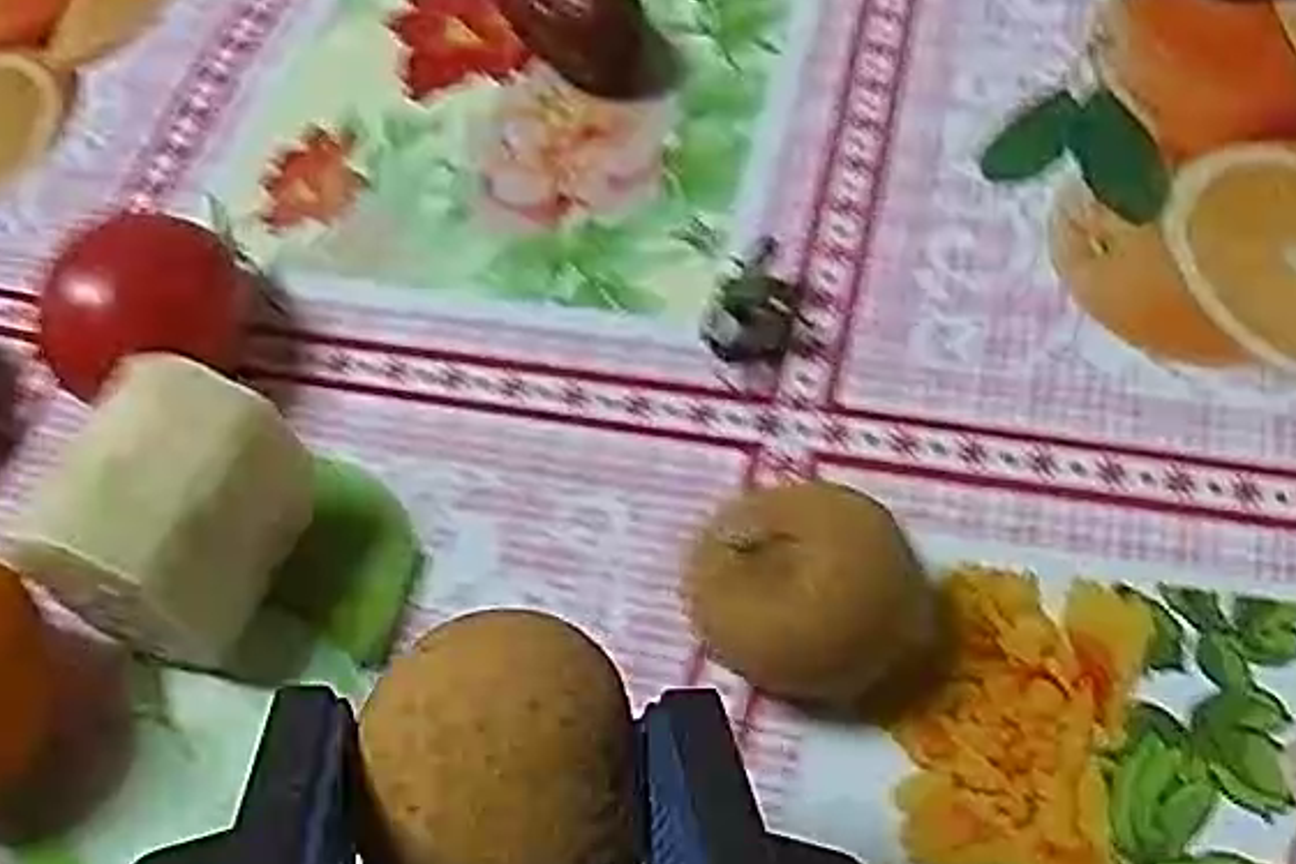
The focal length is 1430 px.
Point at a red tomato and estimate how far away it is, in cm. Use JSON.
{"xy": [146, 280], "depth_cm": 20.2}
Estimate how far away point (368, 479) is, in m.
0.202
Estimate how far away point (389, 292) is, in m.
0.223
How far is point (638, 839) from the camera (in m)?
0.113
